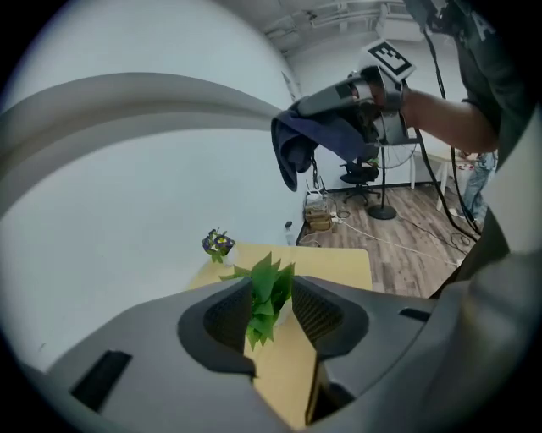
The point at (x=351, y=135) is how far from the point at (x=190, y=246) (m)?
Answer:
0.603 m.
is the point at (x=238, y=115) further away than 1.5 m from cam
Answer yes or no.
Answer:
No.
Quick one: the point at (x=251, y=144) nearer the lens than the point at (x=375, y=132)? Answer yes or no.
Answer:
No.
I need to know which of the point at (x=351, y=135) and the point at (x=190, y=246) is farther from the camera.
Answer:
The point at (x=190, y=246).
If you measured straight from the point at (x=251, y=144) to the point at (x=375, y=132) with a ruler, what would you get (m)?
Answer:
0.862 m.
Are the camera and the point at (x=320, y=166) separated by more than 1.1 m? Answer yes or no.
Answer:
Yes.
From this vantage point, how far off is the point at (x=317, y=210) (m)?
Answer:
1.608 m.
